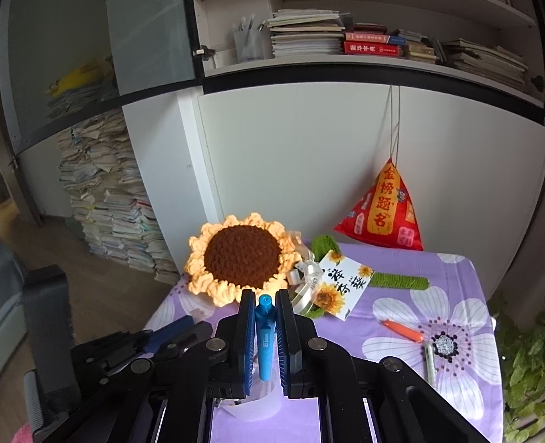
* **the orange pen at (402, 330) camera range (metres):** 0.298
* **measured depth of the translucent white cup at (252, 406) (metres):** 0.183
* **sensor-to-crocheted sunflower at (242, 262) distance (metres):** 0.375
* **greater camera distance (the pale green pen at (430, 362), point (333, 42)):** point (333, 42)
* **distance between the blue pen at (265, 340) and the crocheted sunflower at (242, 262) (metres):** 0.259
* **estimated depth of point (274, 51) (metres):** 0.540
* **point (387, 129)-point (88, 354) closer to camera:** point (88, 354)
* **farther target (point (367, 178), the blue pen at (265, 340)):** point (367, 178)
